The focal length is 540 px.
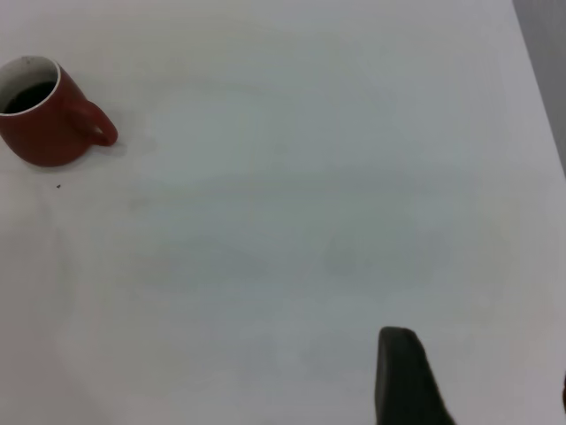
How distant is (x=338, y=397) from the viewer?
0.45 m

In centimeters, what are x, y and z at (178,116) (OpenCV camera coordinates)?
(-11.3, -11.4, 60.8)

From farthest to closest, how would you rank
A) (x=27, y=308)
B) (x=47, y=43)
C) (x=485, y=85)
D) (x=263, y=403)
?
(x=47, y=43), (x=485, y=85), (x=27, y=308), (x=263, y=403)

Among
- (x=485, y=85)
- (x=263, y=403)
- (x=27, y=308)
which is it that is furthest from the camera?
(x=485, y=85)

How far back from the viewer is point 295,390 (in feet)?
1.50

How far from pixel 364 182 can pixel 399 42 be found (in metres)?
0.20

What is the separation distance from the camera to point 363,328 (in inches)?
18.89

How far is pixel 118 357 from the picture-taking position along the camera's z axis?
48.0 cm

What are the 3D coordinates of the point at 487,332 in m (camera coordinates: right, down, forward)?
(0.182, 0.101, 0.472)

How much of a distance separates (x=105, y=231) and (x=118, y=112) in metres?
0.15

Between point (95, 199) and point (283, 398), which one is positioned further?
point (95, 199)

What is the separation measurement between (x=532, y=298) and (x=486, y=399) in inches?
4.05

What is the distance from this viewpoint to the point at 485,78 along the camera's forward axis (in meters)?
0.61

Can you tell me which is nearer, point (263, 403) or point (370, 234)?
point (263, 403)

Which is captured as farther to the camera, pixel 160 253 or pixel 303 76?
pixel 303 76

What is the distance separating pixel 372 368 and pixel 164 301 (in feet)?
0.65

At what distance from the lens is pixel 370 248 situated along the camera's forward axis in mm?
517

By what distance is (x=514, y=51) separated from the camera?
62.6 centimetres

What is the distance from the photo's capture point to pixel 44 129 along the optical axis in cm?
53.4

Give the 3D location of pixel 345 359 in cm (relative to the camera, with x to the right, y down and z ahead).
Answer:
(5.8, 12.3, 46.8)

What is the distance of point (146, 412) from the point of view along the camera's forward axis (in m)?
0.46

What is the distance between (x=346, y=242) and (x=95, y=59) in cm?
38.5

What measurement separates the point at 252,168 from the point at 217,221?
0.07 metres
